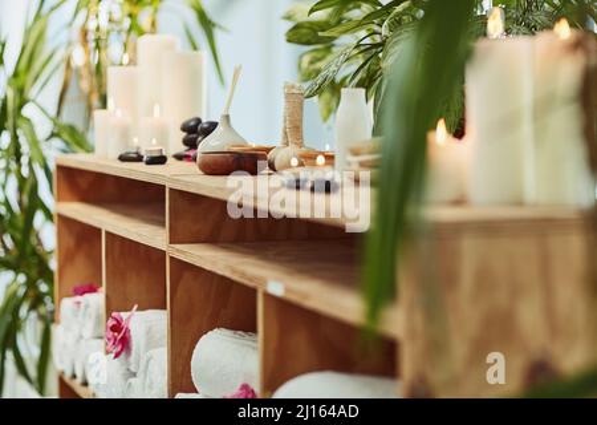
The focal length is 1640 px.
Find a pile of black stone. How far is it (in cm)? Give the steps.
Position in the image: (194, 137)
Opposite edges: (179, 160), (203, 121)
Span in pixels = sqrt((203 - 179)**2 + (160 - 121)**2) = 46 px
Actual span ~ 8.8 cm
Depth = focal length * actual span / span in pixels = 1640 * 8.8 / 46 = 313.7 cm
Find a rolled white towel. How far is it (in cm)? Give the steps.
Position in the image: (337, 387)
Opposite edges: (273, 393), (397, 385)
Span in pixels = sqrt((397 - 273)**2 + (393 - 385)**2) = 124 px
Actual span ~ 16.6 cm
Depth = focal length * actual span / span in pixels = 1640 * 16.6 / 124 = 219.5 cm
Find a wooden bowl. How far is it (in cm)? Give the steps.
Position in the image: (230, 162)
Opposite edges: (198, 164), (267, 160)
Span in pixels = sqrt((267 - 198)**2 + (164 - 160)**2) = 69 px
Actual span ~ 11.0 cm
Depth = focal length * actual span / span in pixels = 1640 * 11.0 / 69 = 261.4 cm
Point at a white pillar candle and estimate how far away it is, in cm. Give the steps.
Position in the image: (500, 118)
Opposite edges: (499, 203), (500, 12)
Span in pixels = sqrt((500 - 499)**2 + (203 - 12)**2) = 191 px
Actual span ~ 23.1 cm
Depth = focal length * actual span / span in pixels = 1640 * 23.1 / 191 = 198.3 cm
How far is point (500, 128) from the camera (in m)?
1.99
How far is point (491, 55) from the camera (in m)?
1.99
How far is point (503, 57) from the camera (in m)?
1.99
